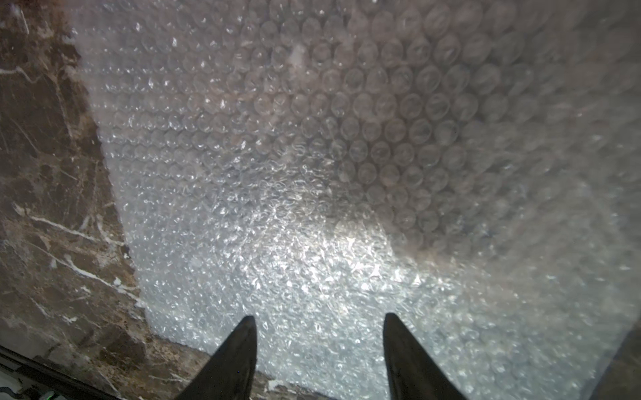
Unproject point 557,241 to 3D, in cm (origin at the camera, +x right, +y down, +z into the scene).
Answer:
(10.9, 1.8, 10.2)

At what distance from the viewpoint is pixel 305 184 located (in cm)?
12.6

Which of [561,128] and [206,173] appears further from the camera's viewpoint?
[206,173]

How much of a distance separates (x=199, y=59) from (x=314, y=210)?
0.327 ft

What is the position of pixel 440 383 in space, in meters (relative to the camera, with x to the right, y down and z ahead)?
(0.033, 0.047, 0.061)

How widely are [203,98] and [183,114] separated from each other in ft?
0.056

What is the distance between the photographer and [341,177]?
121 millimetres

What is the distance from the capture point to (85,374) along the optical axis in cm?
28.6

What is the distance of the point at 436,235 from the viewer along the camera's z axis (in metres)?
0.116

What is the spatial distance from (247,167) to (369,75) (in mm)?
81

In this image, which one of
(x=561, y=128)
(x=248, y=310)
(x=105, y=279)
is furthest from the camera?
(x=105, y=279)

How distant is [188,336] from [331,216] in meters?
0.177

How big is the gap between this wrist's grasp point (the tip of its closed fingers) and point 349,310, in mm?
56

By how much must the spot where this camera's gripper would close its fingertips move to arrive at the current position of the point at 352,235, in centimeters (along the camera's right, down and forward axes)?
(1.8, -3.1, 3.4)

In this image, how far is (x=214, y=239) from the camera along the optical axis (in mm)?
157

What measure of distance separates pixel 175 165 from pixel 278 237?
82mm

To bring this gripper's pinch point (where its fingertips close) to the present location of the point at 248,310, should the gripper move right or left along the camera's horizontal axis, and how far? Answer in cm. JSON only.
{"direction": "left", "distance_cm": 5.4}

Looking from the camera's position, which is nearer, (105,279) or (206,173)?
(206,173)

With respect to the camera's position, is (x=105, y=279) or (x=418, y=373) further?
(x=105, y=279)

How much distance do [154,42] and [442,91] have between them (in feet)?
0.507

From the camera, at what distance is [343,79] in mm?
106

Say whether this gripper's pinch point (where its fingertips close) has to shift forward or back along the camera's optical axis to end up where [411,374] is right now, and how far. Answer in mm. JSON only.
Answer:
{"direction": "back", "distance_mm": 28}

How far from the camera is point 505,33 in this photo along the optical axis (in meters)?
0.087

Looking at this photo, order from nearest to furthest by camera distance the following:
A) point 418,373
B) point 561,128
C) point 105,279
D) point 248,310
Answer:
point 418,373, point 561,128, point 248,310, point 105,279

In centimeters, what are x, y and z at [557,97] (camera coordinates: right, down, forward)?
(9.3, -3.7, 8.8)

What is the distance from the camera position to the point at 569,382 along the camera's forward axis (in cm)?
12.0

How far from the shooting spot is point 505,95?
9.2 cm
